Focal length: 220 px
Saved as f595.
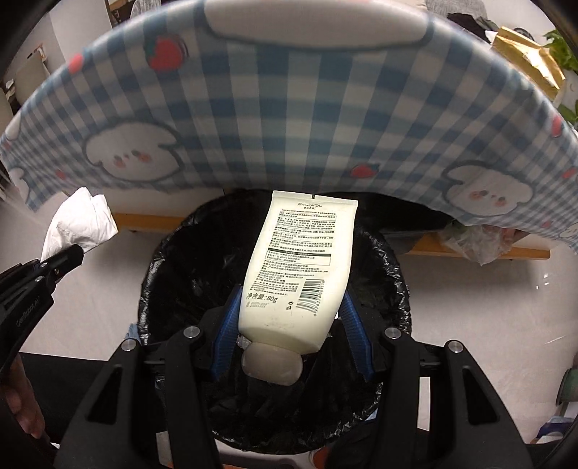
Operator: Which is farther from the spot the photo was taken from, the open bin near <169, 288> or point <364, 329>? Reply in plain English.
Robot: It's the open bin near <169, 288>.
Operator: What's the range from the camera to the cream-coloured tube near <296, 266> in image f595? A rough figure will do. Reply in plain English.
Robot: Roughly 12 cm from the viewpoint.
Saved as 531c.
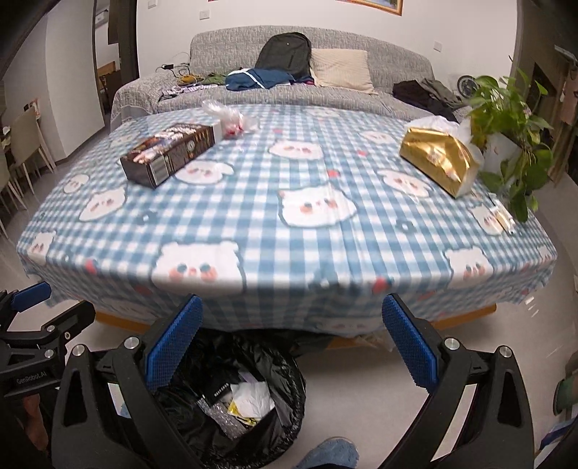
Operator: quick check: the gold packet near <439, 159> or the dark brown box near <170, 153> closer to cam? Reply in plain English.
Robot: I'd say the dark brown box.
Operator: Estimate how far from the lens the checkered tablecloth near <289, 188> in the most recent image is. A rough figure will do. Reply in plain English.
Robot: Somewhere near 30 cm.
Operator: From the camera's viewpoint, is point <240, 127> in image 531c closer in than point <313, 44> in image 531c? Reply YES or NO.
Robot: YES
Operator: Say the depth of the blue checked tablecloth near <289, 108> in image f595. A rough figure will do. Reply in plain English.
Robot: It's about 11 cm away.
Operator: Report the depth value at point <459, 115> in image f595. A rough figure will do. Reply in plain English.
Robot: 9 cm or so.
